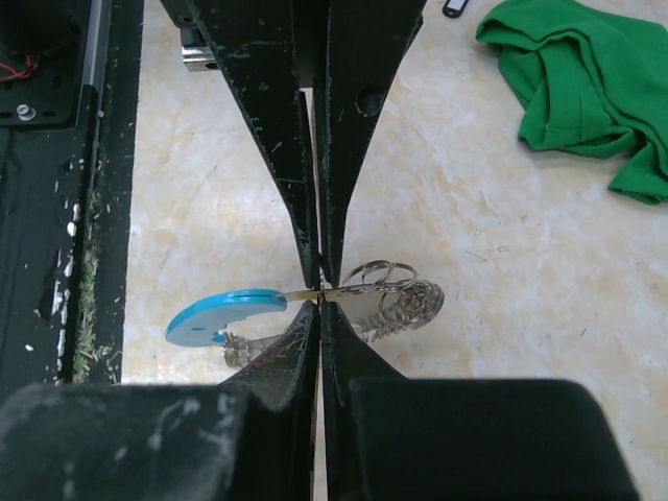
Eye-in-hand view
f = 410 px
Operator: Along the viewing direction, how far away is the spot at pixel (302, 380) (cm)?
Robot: It's 7.9 centimetres away.
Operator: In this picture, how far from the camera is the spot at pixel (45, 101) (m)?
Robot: Maybe 0.356 metres.
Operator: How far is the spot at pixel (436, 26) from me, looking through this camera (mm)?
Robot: Around 433 millimetres.
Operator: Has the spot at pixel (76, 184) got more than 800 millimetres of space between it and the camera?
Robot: No.
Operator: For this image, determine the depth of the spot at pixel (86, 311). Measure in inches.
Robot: I'd say 12.7 inches.
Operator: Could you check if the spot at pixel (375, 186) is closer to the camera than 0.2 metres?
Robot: No.
